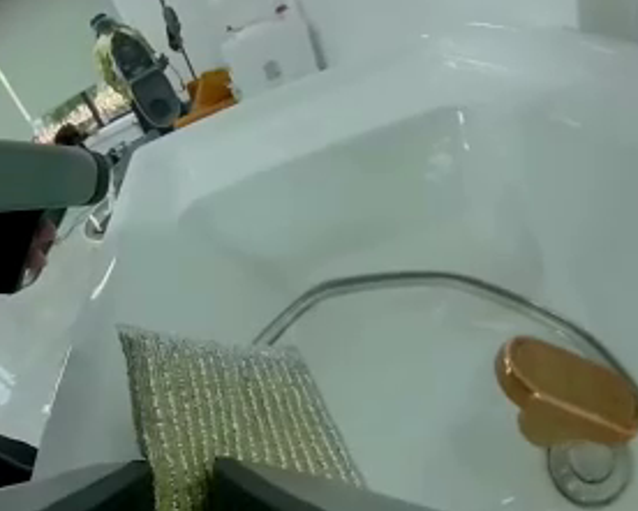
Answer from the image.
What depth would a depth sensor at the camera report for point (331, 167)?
36.3cm
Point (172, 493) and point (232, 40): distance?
136.0cm
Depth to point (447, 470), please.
22.7cm
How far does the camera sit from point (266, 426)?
12.1cm
